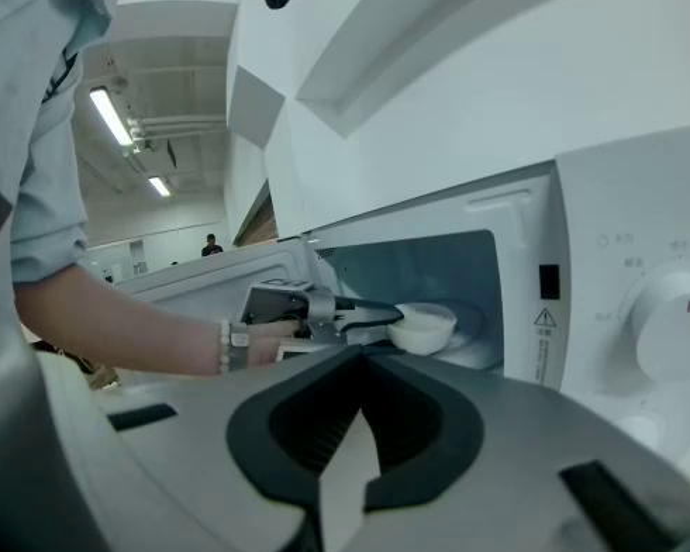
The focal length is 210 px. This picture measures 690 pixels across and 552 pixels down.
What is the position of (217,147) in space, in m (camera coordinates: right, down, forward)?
(-2.090, -1.980, 2.768)

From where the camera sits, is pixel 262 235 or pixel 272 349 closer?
pixel 272 349

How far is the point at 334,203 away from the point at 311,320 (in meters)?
0.479

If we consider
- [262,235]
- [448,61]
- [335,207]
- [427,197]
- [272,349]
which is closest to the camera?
[427,197]

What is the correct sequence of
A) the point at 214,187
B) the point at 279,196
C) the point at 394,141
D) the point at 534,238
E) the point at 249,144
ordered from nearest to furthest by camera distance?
the point at 534,238
the point at 394,141
the point at 279,196
the point at 249,144
the point at 214,187

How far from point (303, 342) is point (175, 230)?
5.218 m

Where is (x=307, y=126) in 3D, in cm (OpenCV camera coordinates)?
(-12.2, -45.0, 54.7)

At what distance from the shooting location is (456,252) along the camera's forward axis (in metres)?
0.388

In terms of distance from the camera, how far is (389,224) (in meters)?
0.184

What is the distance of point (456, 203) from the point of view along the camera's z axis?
0.409 feet

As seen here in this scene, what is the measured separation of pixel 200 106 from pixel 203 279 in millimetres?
3009

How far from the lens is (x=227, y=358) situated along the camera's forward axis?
6.82 inches

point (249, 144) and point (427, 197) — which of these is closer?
point (427, 197)

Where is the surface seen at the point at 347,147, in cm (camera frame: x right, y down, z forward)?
(0.2, -41.3, 60.7)

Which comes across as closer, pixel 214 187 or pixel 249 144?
pixel 249 144

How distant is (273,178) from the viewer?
30.73 inches

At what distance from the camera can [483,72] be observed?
22.9cm

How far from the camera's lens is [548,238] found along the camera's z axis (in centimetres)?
8.5

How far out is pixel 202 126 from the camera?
1956 mm

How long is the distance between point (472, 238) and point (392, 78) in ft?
1.446

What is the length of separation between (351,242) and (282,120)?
0.603 m

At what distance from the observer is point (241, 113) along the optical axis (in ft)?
2.092

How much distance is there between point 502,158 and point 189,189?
5.362 m
